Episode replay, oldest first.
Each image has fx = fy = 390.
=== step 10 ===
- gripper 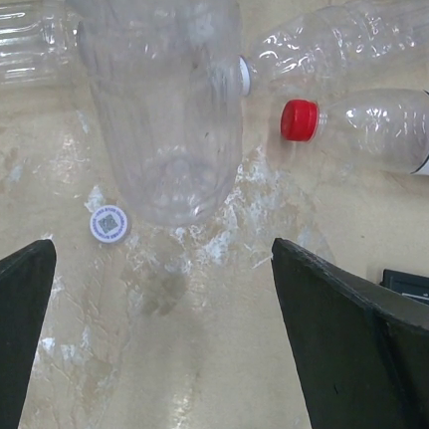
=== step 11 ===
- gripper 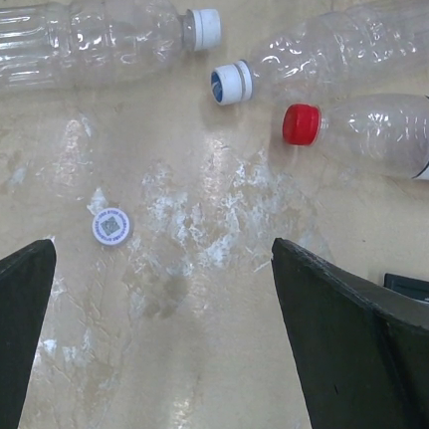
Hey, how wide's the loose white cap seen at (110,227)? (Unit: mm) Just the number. 29
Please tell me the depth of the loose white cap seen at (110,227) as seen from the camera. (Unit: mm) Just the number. 298
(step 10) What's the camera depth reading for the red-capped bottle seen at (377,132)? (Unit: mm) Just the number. 290
